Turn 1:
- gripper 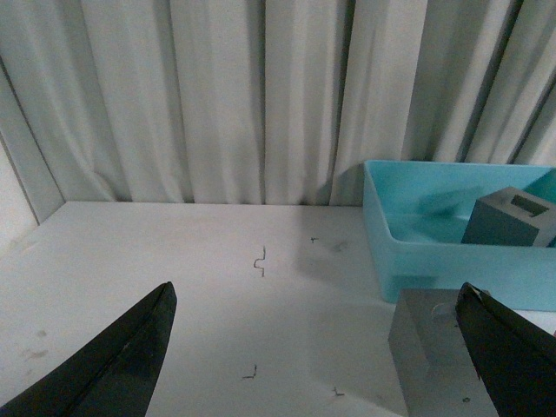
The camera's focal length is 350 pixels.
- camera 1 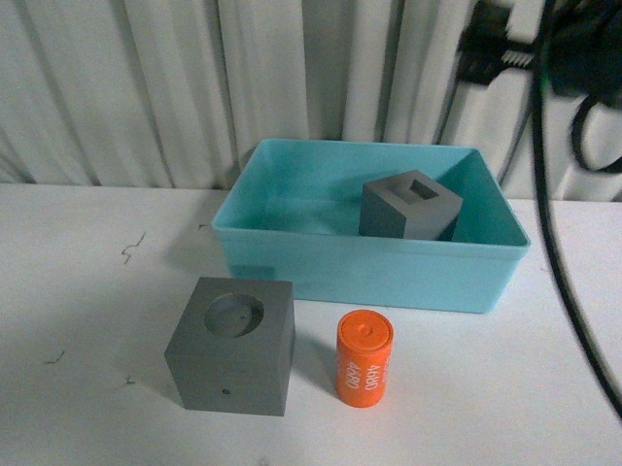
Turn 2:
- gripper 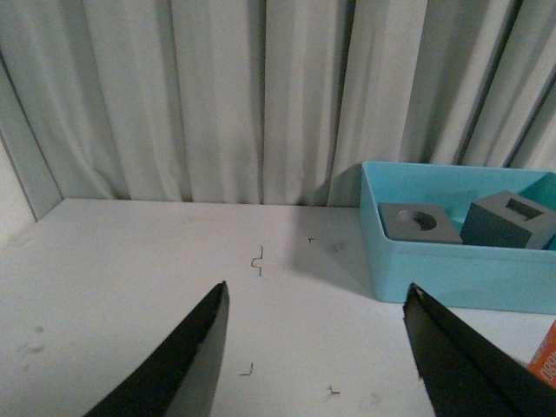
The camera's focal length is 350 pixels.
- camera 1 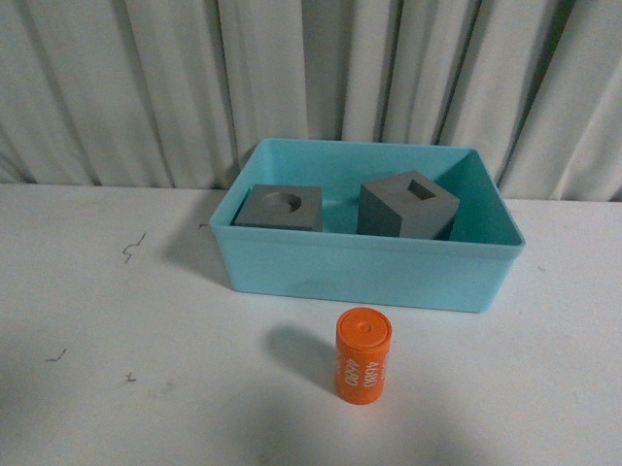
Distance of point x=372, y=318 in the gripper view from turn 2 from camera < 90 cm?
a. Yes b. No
a
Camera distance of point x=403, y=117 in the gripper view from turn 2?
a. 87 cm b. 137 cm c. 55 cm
c
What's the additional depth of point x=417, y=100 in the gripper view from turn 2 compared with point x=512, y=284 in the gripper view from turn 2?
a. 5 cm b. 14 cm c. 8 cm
b
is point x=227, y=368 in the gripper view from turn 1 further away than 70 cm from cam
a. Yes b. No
b
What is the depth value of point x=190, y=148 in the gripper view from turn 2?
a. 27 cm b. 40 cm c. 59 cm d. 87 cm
c
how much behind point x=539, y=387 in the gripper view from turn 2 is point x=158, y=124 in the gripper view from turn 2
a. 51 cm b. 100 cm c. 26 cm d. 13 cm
a
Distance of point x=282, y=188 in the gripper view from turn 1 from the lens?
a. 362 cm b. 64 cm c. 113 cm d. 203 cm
b
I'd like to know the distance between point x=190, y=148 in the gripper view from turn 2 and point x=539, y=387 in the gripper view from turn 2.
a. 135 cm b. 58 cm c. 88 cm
b
